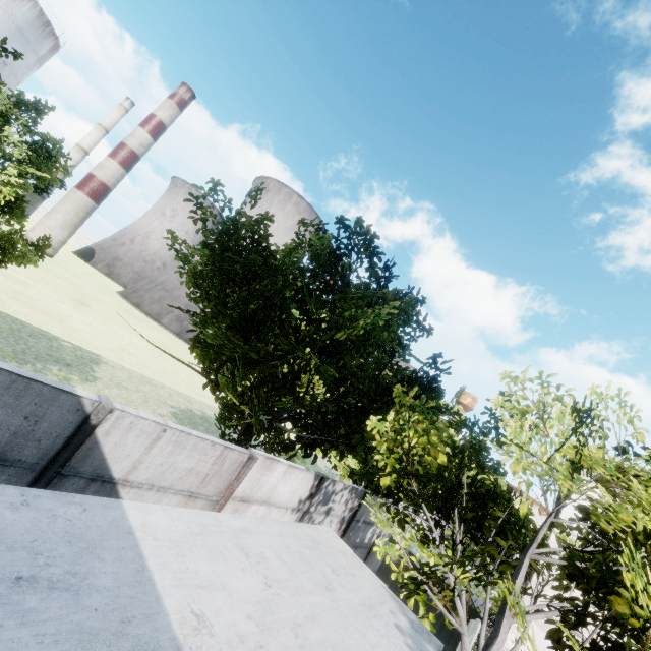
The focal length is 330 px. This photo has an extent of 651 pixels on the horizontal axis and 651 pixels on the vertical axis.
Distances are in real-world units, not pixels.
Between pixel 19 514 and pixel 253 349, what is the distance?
5.79m

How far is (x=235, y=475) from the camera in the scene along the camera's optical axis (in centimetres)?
593

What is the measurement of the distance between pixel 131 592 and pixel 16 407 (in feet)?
8.22

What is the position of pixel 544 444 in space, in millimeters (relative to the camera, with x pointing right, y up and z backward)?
(3933, -2126, -5840)

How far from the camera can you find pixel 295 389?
379 inches

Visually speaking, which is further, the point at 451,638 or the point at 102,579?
the point at 451,638

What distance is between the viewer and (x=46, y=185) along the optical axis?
9.79 meters

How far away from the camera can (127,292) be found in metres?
70.4

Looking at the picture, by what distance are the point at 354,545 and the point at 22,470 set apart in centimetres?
1027

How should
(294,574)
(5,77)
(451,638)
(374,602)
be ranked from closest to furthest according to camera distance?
1. (294,574)
2. (374,602)
3. (451,638)
4. (5,77)

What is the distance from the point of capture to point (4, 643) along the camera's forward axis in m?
1.51

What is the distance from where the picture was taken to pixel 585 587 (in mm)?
4051

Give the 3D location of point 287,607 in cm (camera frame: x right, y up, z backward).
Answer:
(-36, -263, -303)

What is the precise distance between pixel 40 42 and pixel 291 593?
315ft

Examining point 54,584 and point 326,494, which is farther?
point 326,494

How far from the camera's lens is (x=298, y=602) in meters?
3.21

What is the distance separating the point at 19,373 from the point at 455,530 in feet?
28.5

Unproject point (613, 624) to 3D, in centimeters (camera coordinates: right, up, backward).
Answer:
(444, -460, -501)

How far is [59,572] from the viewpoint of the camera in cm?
198

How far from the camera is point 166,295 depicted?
2697 inches

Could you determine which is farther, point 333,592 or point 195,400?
point 195,400

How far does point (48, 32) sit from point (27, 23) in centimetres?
391

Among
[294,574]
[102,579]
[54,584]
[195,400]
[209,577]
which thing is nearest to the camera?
[54,584]
